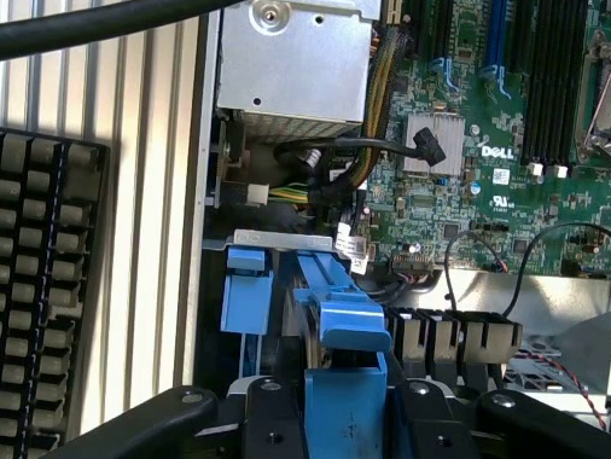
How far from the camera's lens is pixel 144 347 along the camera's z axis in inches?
13.92

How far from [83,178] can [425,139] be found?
227 millimetres

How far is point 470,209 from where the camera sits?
363 millimetres

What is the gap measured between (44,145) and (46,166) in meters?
0.01

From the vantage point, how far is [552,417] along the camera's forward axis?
99 mm

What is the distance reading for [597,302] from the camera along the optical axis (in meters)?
0.40

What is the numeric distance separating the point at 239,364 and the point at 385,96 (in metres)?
0.16

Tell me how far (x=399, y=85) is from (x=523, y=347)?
228 millimetres

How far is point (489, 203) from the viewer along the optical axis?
364 mm

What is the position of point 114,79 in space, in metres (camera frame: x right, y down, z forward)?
(-0.139, -0.109, 0.339)

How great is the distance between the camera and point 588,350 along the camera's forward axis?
1.045 ft

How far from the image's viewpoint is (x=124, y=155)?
13.51 inches

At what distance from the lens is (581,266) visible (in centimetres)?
37.6

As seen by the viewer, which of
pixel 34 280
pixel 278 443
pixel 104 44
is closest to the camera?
pixel 278 443

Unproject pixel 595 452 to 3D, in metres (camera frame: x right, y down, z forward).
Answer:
(0.052, 0.040, 0.086)

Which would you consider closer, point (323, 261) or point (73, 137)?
point (323, 261)

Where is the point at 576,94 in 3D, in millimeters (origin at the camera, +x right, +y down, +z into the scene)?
(207, -103, 361)

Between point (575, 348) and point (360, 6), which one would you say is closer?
point (360, 6)

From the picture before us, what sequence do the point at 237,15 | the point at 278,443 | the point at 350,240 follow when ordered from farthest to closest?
the point at 350,240, the point at 237,15, the point at 278,443

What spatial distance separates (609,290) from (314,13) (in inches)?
13.90

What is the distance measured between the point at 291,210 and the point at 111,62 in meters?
0.17

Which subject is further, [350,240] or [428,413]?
[350,240]

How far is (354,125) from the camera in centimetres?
20.0
